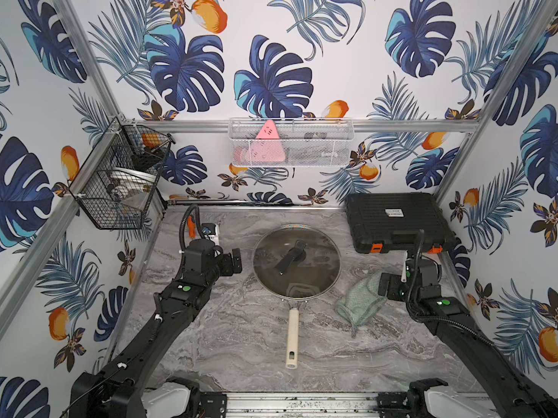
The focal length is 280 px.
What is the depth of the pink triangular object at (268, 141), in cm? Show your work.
Opposite edges: (268, 120), (268, 162)
True size ≈ 13.1 cm
Apparent size = 162 - 120 = 42 px
Depth = focal length * true size / apparent size = 280 * 13.1 / 42 = 87.3 cm
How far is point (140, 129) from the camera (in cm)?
94.1
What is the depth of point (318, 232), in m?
1.041
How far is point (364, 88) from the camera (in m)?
0.870
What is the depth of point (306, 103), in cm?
90.7
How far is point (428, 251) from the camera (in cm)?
106.1
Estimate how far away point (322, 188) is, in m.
1.196
